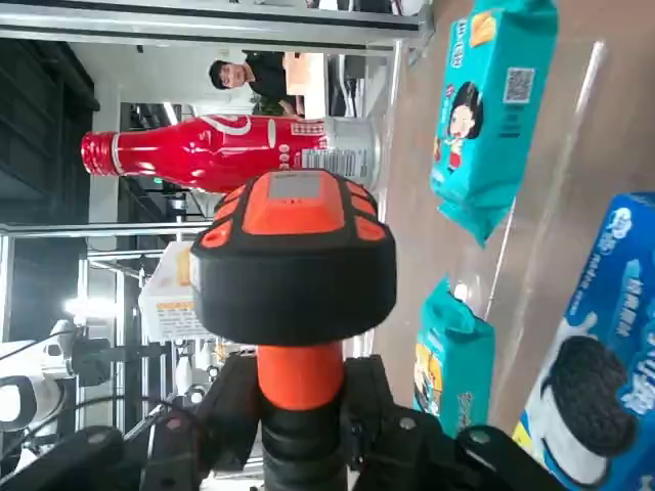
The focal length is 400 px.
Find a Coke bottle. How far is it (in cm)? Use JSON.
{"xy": [210, 153], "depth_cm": 24.6}
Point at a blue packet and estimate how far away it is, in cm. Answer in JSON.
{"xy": [501, 46], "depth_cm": 17.2}
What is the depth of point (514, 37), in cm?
17.1
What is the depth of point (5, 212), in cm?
402.8
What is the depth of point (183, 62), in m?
5.37
